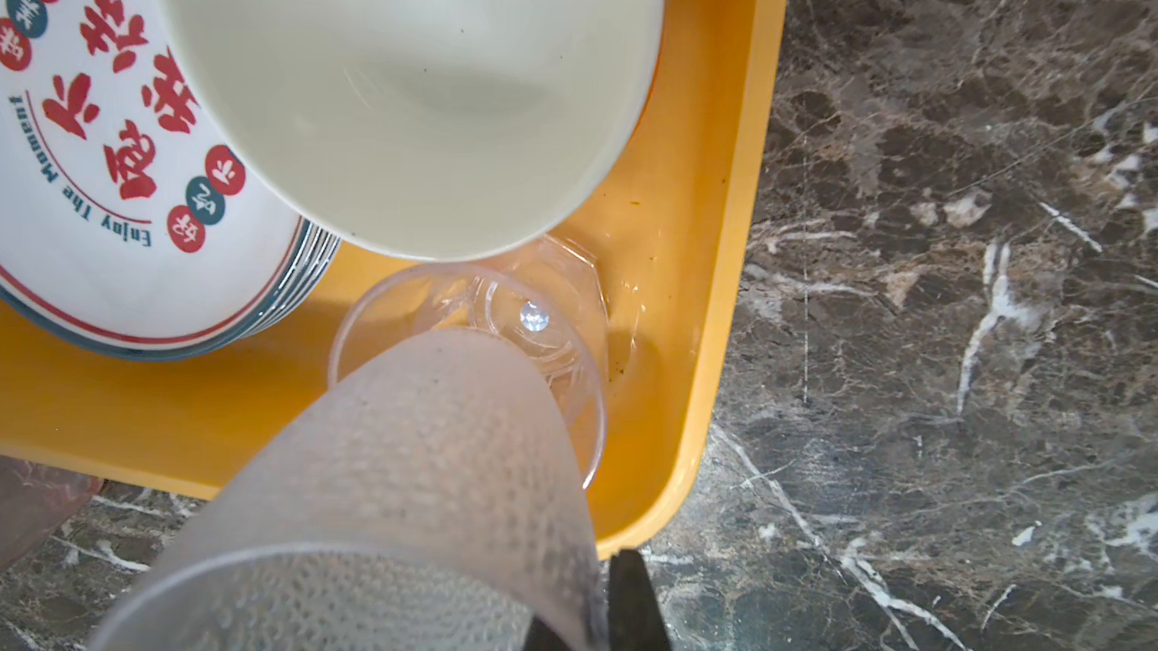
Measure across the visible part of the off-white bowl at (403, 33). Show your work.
Physical size ≈ 11.1 cm
Edges: (174, 47), (658, 47)
Size in the image = 658 − 174 = 484 px
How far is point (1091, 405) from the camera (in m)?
0.217
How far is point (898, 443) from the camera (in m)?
0.232
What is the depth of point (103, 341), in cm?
21.6
